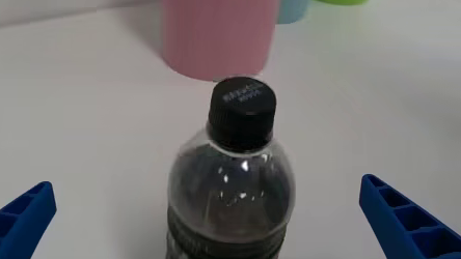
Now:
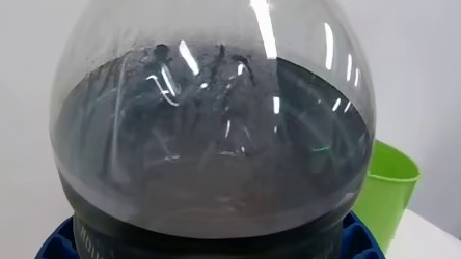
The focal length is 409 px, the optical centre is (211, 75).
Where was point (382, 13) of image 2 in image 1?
out of view
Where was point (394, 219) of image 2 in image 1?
out of view
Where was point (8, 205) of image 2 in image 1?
out of view
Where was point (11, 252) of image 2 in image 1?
out of view
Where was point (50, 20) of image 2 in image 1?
out of view
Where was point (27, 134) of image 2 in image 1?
out of view
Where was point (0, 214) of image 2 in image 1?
out of view
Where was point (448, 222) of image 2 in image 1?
out of view
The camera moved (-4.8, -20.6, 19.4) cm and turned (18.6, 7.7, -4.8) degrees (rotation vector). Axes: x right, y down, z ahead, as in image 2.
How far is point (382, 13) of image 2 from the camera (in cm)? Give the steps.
In image 1: out of view, so can't triangulate
Depth ≈ 65.3 cm
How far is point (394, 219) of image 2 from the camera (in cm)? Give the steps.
In image 1: out of view, so can't triangulate
Depth ≈ 56.2 cm
